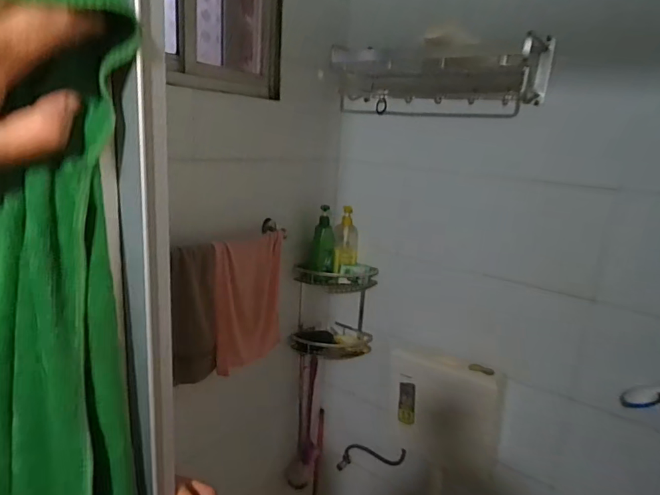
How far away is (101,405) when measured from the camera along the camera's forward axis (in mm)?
292

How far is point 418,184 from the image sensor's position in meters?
1.55

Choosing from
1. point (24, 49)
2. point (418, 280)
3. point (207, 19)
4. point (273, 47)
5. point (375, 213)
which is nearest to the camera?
point (24, 49)

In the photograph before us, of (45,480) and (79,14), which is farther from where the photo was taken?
(45,480)

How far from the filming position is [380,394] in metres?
1.50

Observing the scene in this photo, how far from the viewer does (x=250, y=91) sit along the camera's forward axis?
53.29 inches

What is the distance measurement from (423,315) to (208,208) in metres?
0.79

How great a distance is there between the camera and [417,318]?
1531mm

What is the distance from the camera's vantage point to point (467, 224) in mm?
1264

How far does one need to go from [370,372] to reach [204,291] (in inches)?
26.56

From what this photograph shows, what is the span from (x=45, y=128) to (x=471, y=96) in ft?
4.24

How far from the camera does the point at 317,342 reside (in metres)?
1.56

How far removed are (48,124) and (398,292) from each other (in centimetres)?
146.0

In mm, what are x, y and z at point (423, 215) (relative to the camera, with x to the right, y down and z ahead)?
(316, -109, 1494)

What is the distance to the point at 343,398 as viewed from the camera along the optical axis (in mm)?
1647

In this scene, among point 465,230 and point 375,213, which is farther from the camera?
point 375,213

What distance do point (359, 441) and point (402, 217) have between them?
2.726ft

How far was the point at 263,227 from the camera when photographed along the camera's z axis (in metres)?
1.35

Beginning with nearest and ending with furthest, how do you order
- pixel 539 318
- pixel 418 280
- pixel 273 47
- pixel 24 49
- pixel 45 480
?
1. pixel 24 49
2. pixel 45 480
3. pixel 539 318
4. pixel 273 47
5. pixel 418 280

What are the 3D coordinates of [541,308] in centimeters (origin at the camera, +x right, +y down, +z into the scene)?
(46.9, 13.4, 98.0)

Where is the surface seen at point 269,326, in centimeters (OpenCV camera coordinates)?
(-18.5, 24.3, 136.0)

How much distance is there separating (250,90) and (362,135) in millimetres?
638

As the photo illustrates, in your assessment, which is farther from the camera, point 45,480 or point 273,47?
point 273,47
